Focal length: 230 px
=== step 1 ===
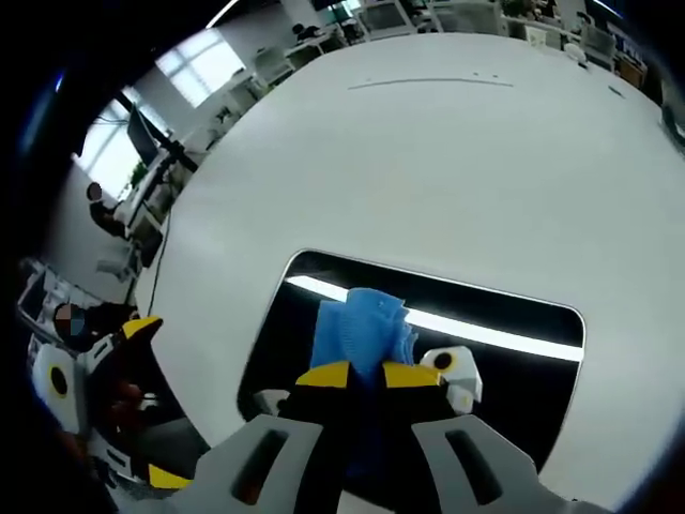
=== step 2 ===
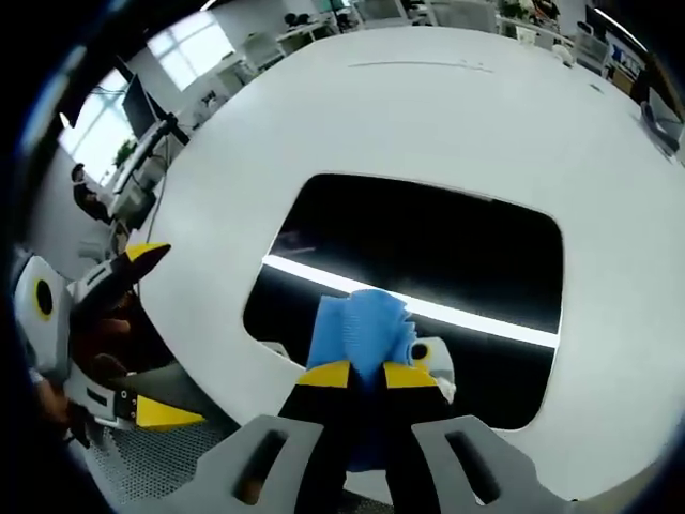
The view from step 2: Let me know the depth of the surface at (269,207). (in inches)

8.4 inches

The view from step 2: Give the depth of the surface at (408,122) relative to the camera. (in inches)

8.4 inches

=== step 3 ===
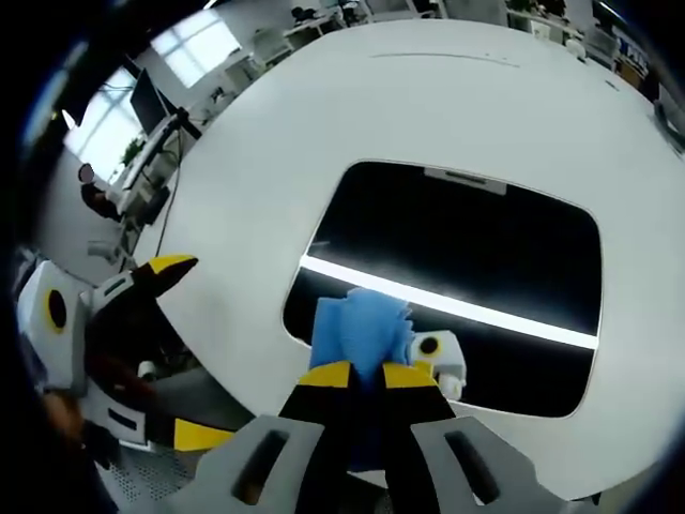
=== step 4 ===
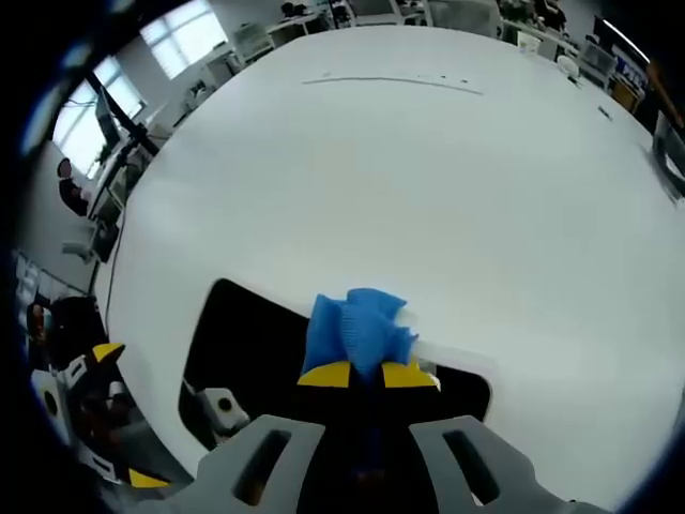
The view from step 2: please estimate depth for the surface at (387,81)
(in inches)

10.9 inches

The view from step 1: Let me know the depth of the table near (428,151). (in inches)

7.8 inches

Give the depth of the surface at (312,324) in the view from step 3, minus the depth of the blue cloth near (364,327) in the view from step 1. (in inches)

1.6 inches

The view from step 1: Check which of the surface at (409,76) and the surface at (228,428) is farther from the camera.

the surface at (409,76)

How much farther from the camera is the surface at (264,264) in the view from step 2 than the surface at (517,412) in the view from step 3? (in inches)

3.5 inches

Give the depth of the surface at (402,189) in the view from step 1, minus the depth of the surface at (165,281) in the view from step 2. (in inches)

-1.6 inches

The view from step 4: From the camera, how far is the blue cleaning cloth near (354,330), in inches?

4.2 inches

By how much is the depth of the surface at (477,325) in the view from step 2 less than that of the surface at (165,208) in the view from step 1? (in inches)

93.6 inches

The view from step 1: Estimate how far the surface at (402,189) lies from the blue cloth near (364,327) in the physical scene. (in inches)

5.0 inches

